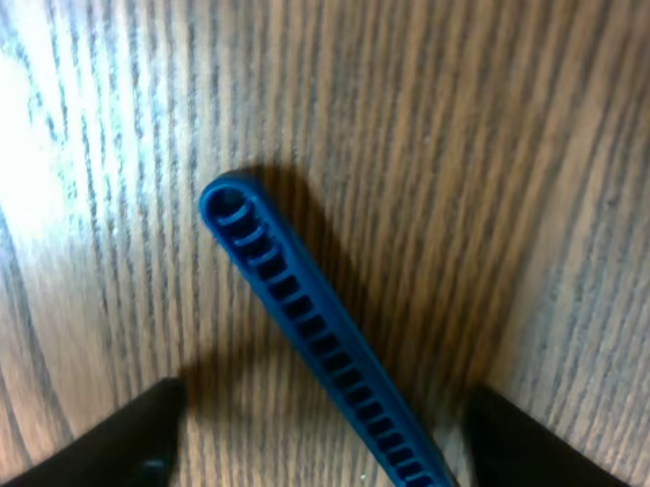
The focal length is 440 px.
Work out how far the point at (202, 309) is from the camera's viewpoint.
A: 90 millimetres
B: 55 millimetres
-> A
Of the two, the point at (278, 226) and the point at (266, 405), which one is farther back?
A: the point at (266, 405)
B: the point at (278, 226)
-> A
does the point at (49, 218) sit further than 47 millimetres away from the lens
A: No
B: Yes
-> B
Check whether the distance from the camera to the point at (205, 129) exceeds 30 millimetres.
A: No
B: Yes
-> B
